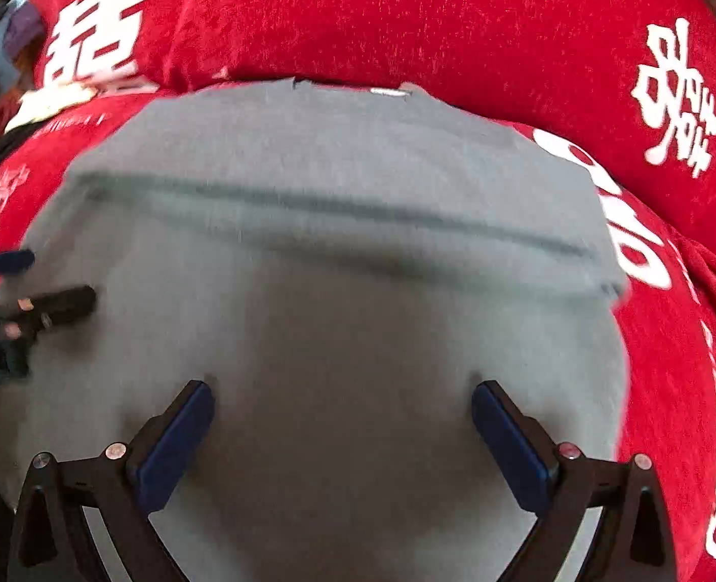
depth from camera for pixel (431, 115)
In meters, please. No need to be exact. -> 0.24
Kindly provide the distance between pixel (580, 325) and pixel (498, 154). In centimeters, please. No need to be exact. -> 14
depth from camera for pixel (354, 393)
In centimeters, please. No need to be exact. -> 11
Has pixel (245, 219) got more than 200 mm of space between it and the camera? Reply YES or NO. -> NO
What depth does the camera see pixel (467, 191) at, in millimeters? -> 162
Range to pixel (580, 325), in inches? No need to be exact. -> 5
